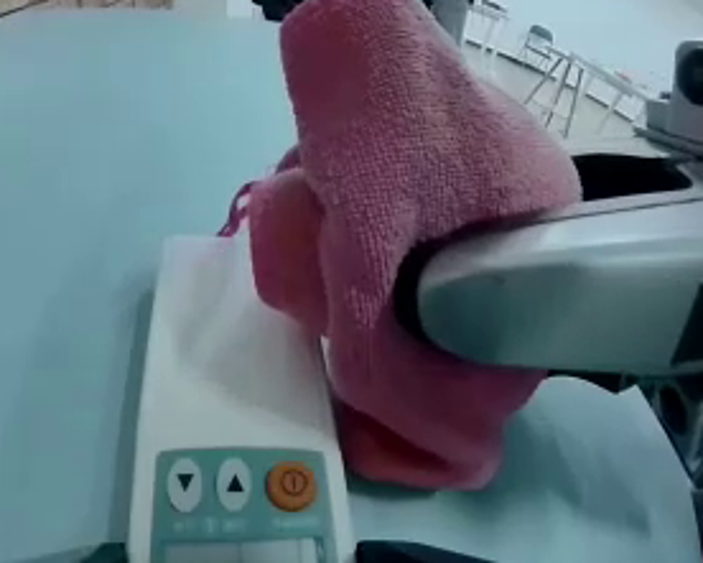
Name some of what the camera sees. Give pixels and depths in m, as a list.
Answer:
- white remote control (238, 533): 0.080 m

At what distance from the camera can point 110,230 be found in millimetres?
154

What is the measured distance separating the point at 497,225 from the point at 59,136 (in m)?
0.256

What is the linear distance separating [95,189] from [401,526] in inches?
8.09

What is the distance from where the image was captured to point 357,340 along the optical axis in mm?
87

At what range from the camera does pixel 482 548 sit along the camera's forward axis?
11.2 centimetres

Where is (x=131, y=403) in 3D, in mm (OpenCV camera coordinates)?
(-69, 38, 104)

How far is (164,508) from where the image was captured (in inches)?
3.06

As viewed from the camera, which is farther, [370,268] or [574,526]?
[574,526]

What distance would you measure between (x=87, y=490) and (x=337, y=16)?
5.31 inches

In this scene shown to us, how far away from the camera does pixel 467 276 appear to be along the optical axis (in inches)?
2.99

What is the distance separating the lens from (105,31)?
1.273 feet

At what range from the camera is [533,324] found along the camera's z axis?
0.076 metres

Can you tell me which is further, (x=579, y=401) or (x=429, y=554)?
(x=579, y=401)

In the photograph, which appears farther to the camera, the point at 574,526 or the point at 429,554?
the point at 574,526

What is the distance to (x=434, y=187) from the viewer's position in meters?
0.081

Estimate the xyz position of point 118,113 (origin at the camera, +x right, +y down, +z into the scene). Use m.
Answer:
(-0.154, -0.126, 0.234)

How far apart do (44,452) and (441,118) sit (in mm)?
136
